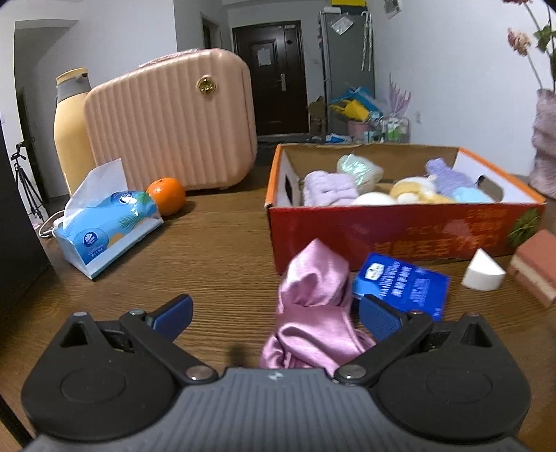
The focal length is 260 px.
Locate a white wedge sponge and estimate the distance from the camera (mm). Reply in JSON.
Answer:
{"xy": [483, 269], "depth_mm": 183}

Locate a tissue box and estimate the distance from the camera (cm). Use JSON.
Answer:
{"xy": [106, 226], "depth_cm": 26.0}

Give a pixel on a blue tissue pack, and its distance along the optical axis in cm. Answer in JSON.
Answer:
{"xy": [404, 284], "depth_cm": 17.7}

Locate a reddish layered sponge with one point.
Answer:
[533,266]

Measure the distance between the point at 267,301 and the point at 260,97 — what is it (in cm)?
466.2

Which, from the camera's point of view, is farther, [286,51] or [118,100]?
[286,51]

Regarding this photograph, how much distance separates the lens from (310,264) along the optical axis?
16.3 centimetres

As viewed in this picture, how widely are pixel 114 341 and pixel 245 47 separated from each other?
486.1 cm

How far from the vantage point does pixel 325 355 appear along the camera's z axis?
0.117m

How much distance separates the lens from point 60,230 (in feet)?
0.801

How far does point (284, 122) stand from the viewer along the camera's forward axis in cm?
445.7

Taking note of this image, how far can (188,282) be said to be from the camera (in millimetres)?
242

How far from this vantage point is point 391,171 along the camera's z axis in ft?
1.327

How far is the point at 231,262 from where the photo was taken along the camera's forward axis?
0.265 m

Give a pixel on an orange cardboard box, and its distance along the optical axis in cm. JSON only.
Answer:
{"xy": [401, 226], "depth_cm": 20.4}

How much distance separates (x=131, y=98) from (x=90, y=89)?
0.207 m

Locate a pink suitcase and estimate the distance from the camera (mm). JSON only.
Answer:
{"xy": [170, 120], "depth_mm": 362}

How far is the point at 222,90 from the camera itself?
1.112 ft

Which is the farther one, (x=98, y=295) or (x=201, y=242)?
(x=201, y=242)

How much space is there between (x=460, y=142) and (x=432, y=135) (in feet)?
1.075

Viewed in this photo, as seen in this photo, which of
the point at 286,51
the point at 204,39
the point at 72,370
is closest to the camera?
the point at 72,370

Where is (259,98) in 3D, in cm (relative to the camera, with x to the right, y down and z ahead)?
(-31.6, -225.0, 424.8)

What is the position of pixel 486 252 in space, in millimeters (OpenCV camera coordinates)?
(226, 27, 217)
